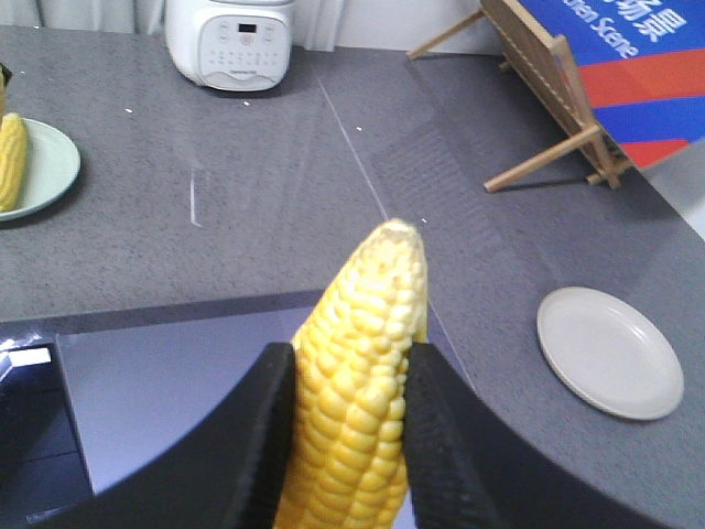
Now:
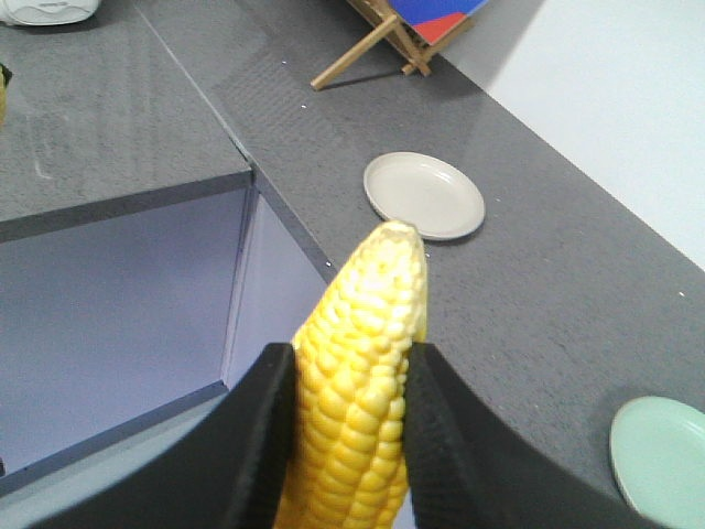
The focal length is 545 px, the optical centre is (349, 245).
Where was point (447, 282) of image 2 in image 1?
[629, 477]
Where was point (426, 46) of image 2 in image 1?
[621, 159]
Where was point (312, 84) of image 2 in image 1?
[485, 185]
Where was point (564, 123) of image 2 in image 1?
out of view
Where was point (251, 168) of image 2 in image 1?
hidden
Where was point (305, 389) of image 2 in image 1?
moved
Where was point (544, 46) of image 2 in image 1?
out of view
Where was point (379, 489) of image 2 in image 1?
moved
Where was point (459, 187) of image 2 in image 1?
[651, 345]
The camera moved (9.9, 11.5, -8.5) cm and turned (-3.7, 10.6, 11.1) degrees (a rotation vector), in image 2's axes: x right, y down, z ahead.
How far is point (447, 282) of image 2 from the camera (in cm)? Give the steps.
Same point in image 1: (629, 477)
Lens distortion: small
With the camera's turn undone = (629, 477) rotated by (3.7, -10.6, -11.1) degrees = (539, 378)
Parallax in y = 378 − 282 = 96 px
Pixels from centre = 378 − 245 = 133 px
Depth = (focal length × move down − pixels from centre × move ahead) ÷ parallax = (545 × 11.5 − 133 × (-8.5)) ÷ 96 = (6267.5 − (-1130.5)) ÷ 96 = 7398 ÷ 96 = 77.1 cm
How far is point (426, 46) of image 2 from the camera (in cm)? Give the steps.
Same point in image 1: (621, 159)
Lens distortion: small
With the camera's turn undone = (621, 159) rotated by (3.7, -10.6, -11.1) degrees = (485, 91)
Parallax in x = 485 − 426 = 59 px
Pixels from centre = 485 − 349 = 136 px
Depth = (focal length × move right − pixels from centre × move ahead) ÷ parallax = (545 × 9.9 − 136 × (-8.5)) ÷ 59 = (5395.5 − (-1156)) ÷ 59 = 6551.5 ÷ 59 = 111.0 cm
